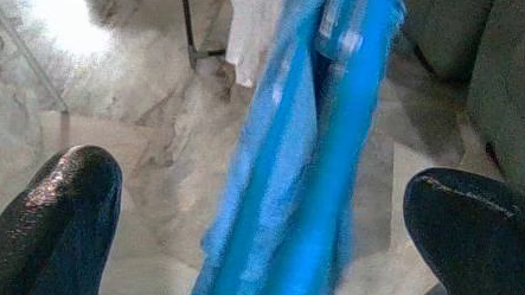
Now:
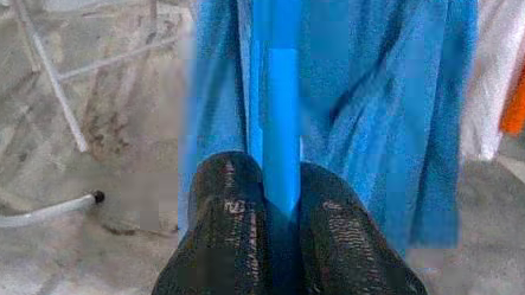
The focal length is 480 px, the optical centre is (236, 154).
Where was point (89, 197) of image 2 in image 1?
out of view
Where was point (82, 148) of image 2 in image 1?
out of view
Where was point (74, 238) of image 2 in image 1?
out of view
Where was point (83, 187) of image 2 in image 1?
out of view
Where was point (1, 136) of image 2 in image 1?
out of view
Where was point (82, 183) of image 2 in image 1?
out of view
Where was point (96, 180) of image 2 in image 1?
out of view
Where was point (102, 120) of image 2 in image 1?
out of view
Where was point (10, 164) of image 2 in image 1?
out of view
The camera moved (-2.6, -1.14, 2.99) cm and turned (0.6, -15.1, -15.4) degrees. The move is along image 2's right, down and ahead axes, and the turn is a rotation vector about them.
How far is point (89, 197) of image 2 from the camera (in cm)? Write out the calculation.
Same point in image 1: out of view, so can't triangulate
Estimated depth ≈ 106.9 cm
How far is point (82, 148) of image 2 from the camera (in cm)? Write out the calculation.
Same point in image 1: out of view, so can't triangulate
Estimated depth ≈ 120.9 cm
